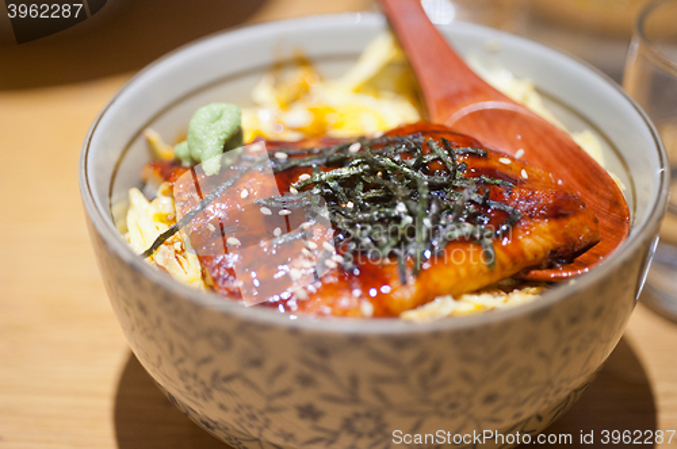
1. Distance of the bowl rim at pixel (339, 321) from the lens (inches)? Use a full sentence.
The bowl rim at pixel (339, 321) has a depth from the camera of 6.7 in.
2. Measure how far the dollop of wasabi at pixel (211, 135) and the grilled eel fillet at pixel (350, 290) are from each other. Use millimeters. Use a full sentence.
The straight-line distance between the dollop of wasabi at pixel (211, 135) and the grilled eel fillet at pixel (350, 290) is 79 mm.
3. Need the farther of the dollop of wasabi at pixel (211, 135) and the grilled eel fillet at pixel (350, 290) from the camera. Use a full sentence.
Looking at the dollop of wasabi at pixel (211, 135) and the grilled eel fillet at pixel (350, 290), the one further back is the dollop of wasabi.
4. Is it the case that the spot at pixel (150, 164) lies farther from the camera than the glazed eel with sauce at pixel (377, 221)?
Yes
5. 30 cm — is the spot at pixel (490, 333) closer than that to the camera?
Yes
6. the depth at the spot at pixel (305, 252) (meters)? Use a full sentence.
The spot at pixel (305, 252) lies at roughly 0.217 m from the camera.
